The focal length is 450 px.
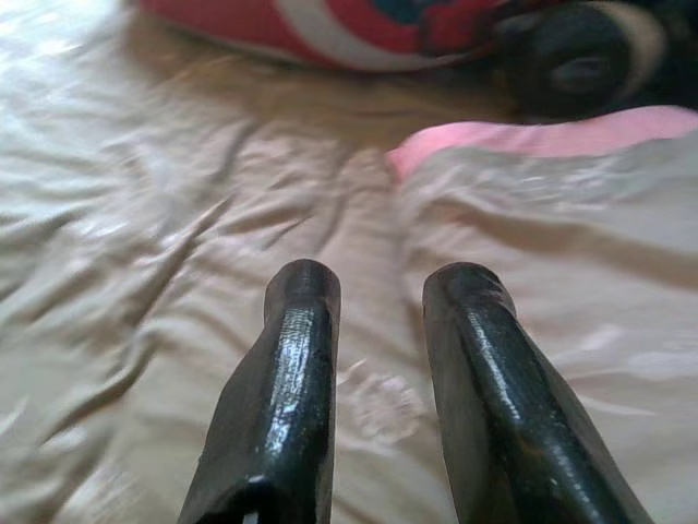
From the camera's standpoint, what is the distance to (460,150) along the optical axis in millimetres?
473

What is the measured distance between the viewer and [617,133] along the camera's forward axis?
1.607 ft

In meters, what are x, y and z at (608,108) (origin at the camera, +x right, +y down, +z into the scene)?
(0.357, -0.211, 0.596)

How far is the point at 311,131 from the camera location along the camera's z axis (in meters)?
0.62

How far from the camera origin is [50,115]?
0.58m

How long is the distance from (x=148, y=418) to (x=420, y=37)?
577 millimetres

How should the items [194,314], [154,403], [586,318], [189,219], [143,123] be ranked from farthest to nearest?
[143,123] → [189,219] → [194,314] → [154,403] → [586,318]

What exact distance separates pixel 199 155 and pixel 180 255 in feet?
0.55

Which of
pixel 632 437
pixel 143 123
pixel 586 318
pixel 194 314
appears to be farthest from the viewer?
pixel 143 123

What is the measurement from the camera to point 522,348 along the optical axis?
0.220ft

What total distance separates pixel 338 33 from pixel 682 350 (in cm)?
55.5

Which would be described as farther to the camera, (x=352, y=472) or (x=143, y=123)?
(x=143, y=123)

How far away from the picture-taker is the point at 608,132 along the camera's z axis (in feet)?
1.62

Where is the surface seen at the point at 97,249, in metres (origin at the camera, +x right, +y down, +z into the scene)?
(-0.264, -0.012, 0.454)

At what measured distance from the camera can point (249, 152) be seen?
0.58 m

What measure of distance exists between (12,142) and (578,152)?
671mm

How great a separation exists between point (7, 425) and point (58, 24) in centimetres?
66.3

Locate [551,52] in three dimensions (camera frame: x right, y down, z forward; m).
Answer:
(0.255, -0.263, 0.546)

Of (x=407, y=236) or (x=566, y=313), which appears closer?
(x=566, y=313)

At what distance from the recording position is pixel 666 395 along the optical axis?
0.940ft

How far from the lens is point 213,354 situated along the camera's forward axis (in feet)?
1.31

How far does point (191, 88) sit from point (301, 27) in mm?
188

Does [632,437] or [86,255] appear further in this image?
[86,255]
